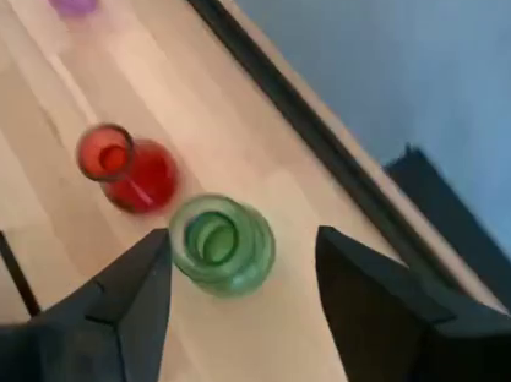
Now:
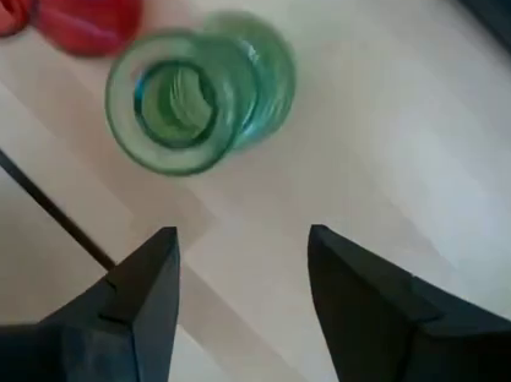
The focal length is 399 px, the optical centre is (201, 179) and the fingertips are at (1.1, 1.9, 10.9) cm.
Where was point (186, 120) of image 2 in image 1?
[208, 253]
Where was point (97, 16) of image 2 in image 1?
[147, 186]
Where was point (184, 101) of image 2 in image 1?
[210, 241]
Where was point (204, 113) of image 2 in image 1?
[222, 250]
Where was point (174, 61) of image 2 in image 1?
[222, 215]
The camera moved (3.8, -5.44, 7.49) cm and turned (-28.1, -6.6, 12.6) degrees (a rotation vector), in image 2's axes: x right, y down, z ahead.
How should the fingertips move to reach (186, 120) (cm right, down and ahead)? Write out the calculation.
Same point in image 1: (208, 253)
Lens distortion: small
With the camera's turn undone = (208, 253) rotated by (28.1, 6.6, -12.6) degrees = (250, 45)
Parallax in y = 45 - 120 = -75 px
Pixels from centre = 45 - 179 = -134 px
Depth = (focal length * move down - pixels from centre * move ahead) / parallax = (399 * (-5.44) - (-134) * 7.49) / (-75) = (-2170.56 - (-1003.66)) / (-75) = -1166.9 / (-75) = 15.6 cm
Right of the camera = (x - centre x) * depth / focal length = (186 - 201) * 15.6 / 399 = -0.6 cm
Down from the camera = (y - centre y) * depth / focal length = (120 - 179) * 15.6 / 399 = -2.3 cm
Offset = (right, down, depth) - fingertips = (-0.6, -2.3, 15.6) - (1.1, 1.9, 10.9) = (-1.7, -4.2, 4.7) cm
If I closed now, would that point be between the fingertips? no
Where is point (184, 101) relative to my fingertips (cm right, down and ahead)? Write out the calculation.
Same point in image 1: (210, 241)
Lens distortion: small
With the camera's turn undone = (210, 241) rotated by (28.1, 6.6, -12.6) degrees = (250, 31)
Parallax in y = 31 - 101 = -70 px
Pixels from centre = 31 - 179 = -148 px
Depth = (focal length * move down - pixels from centre * move ahead) / parallax = (399 * (-5.44) - (-148) * 7.49) / (-70) = (-2170.56 - (-1108.52)) / (-70) = -1062.04 / (-70) = 15.2 cm
Right of the camera = (x - centre x) * depth / focal length = (184 - 201) * 15.2 / 399 = -0.6 cm
Down from the camera = (y - centre y) * depth / focal length = (101 - 179) * 15.2 / 399 = -3.0 cm
Offset = (right, down, depth) - fingertips = (-0.6, -3.0, 15.2) - (1.1, 1.9, 10.9) = (-1.7, -4.9, 4.3) cm
If I closed now, would that point be between the fingertips? no
